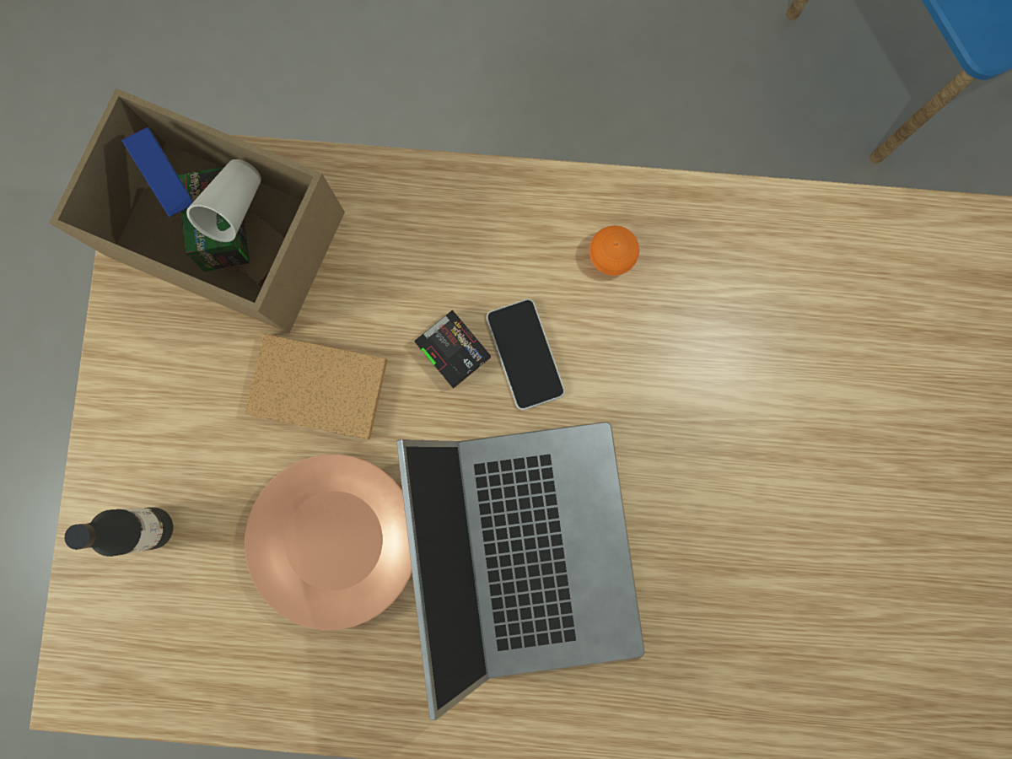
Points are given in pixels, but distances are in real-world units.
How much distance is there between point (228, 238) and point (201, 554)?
45.1 cm

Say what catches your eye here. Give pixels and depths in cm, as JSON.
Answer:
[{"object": "cup", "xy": [225, 200], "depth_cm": 119.7}, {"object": "plate", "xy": [329, 542], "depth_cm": 130.4}]

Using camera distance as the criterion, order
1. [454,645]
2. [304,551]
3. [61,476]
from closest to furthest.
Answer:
[454,645] < [304,551] < [61,476]

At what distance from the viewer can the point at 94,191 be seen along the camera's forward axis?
4.079ft

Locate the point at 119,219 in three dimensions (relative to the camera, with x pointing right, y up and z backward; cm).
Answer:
(-56.6, 23.4, -133.6)

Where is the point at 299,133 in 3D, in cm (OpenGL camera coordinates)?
(-46.2, 55.1, -204.8)

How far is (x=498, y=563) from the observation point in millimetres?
1292

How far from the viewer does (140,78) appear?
206.4 cm

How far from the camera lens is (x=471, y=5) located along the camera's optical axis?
2.082 meters

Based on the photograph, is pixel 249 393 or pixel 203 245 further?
pixel 249 393

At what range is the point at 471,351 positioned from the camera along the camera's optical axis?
4.304 feet

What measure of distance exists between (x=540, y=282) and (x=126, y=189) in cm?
61.5

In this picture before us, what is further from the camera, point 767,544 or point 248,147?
point 767,544

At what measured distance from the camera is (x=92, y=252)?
2.017 metres

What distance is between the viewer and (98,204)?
1266 millimetres

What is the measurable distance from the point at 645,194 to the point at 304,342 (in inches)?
21.65

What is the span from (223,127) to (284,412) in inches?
39.85

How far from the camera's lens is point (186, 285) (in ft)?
4.106
